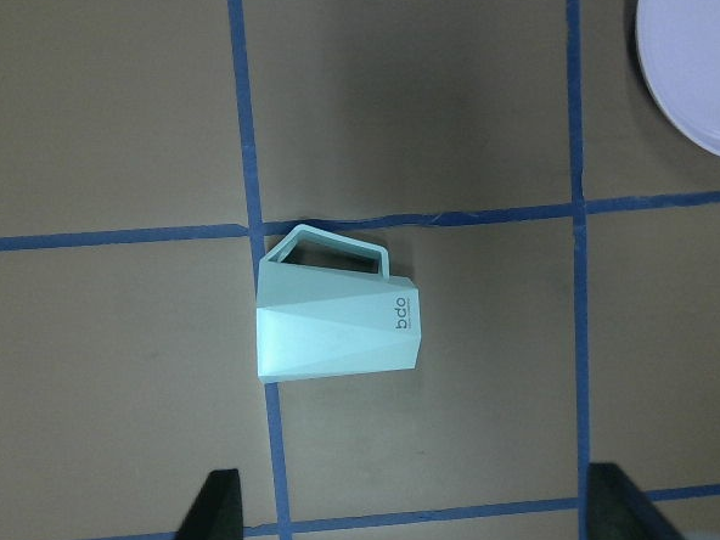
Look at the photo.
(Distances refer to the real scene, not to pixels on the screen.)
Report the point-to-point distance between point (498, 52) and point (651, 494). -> approximately 0.373 meters
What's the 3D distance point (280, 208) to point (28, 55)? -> approximately 0.204 meters
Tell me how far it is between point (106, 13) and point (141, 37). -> approximately 0.028 meters
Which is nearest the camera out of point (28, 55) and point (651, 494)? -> point (28, 55)
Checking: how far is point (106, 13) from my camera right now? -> approximately 0.396 meters
